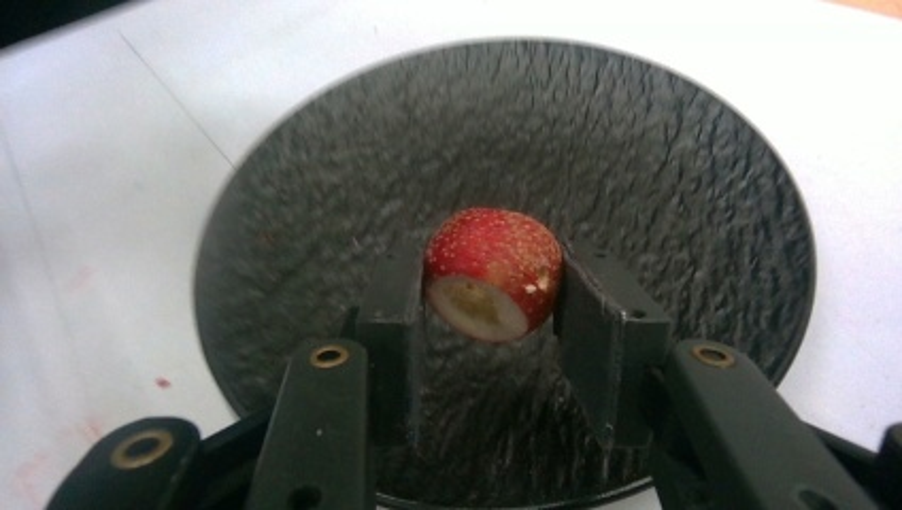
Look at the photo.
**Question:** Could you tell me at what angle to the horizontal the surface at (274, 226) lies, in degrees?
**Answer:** 17 degrees

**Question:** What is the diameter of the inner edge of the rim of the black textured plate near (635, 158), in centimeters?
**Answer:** 19.1 cm

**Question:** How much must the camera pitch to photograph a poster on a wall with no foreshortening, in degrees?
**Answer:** 52 degrees

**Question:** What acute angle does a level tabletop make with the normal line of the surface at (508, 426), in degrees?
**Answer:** 71 degrees

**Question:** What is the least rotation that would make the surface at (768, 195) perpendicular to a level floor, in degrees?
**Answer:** 72 degrees

